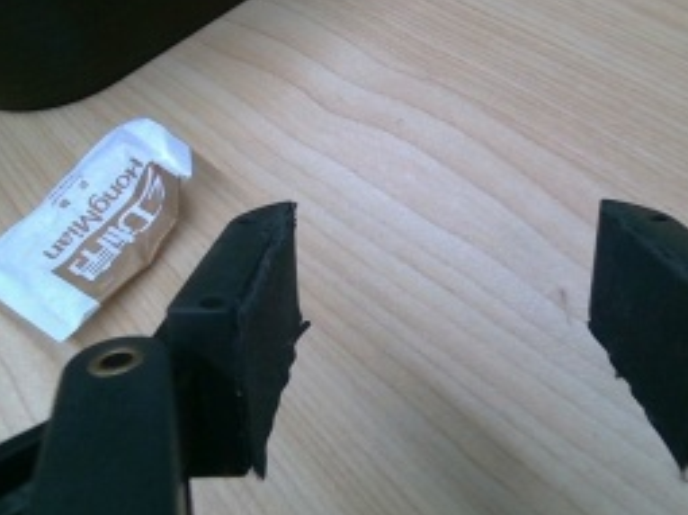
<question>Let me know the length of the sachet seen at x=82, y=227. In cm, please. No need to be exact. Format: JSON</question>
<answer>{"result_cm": 6}</answer>
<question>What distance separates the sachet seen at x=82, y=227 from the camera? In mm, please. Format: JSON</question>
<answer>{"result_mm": 168}</answer>
